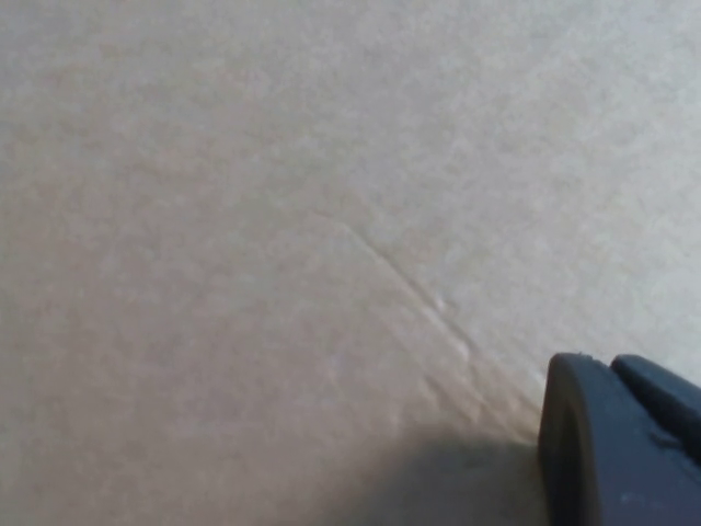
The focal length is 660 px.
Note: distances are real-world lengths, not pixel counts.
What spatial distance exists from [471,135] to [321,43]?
53 millimetres

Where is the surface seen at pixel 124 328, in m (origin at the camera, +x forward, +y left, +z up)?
(0.145, 0.049, -0.013)

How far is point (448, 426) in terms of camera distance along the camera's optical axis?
5.52 inches

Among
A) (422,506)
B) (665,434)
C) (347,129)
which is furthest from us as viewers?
(347,129)

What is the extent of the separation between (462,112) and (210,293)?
0.09m

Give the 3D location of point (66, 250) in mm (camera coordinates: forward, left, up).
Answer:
(154, 66, 4)

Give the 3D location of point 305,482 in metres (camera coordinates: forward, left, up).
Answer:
(0.132, 0.009, -0.042)

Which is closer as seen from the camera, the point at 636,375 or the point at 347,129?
the point at 636,375

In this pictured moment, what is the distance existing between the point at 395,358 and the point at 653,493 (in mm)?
81

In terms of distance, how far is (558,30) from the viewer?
8.31 inches

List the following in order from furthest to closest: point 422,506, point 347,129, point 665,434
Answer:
point 347,129 → point 422,506 → point 665,434

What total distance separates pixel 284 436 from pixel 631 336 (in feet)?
0.27

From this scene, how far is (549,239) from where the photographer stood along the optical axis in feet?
0.55

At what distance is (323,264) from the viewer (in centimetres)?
15.7

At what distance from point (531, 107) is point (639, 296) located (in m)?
0.06

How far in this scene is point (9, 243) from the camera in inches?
6.04

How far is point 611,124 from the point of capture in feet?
0.63

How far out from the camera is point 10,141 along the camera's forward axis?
0.17 m

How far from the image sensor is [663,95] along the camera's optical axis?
20.0 centimetres

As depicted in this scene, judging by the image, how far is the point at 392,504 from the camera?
0.13 m

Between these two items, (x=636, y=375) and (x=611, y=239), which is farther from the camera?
(x=611, y=239)

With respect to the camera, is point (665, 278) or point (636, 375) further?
point (665, 278)

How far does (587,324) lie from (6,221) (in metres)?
0.14
